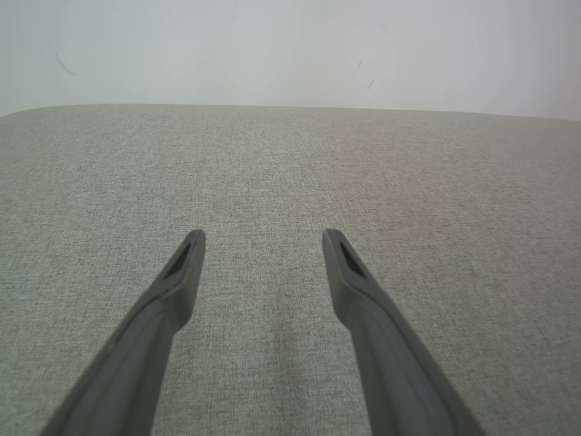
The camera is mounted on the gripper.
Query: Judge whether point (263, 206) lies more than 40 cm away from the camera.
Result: nope
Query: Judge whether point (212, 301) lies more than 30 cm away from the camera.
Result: nope
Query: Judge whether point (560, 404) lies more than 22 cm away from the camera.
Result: nope
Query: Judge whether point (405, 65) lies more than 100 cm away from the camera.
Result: nope
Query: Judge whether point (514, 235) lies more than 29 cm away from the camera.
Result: nope
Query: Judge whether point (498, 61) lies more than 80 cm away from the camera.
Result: nope
